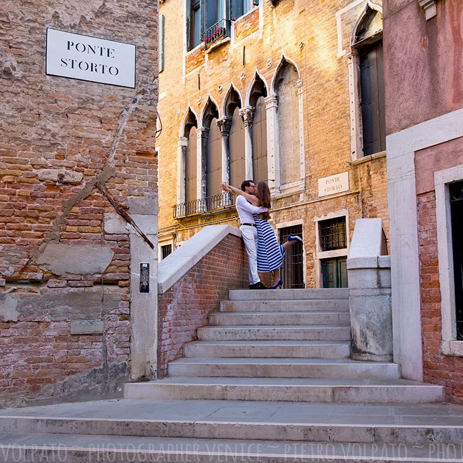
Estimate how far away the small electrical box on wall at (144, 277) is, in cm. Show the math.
Endpoints: (144, 262), (144, 293)
True size ≈ 32.9 cm
Size in the image = 293 − 262 = 31 px
Focal length ≈ 640 px
Depth = focal length × true size / size in the image = 640 × 32.9 / 31 = 679.2 cm
